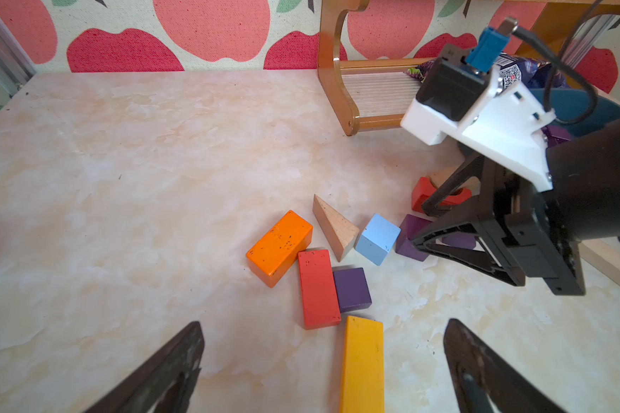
Which is the closer one to the gripper tips, the purple brick or the red block located at x=318, y=288?
the red block
Determine whether the gripper is lined up with the tan wedge to a tolerance of 2 cm.
no
Are the gripper and the yellow block located at x=362, y=363 aligned to within 4 cm?
no
How far ahead of the fingertips, in the direction they point, is the tan wedge?
12.9 cm
How far ahead of your fingertips is the orange block located at x=279, y=245, counting only the way the gripper faces?
10.6 cm
If I wanted my jaws lined up with the light blue cube, how far would I slide sideways?
right 5.3 cm
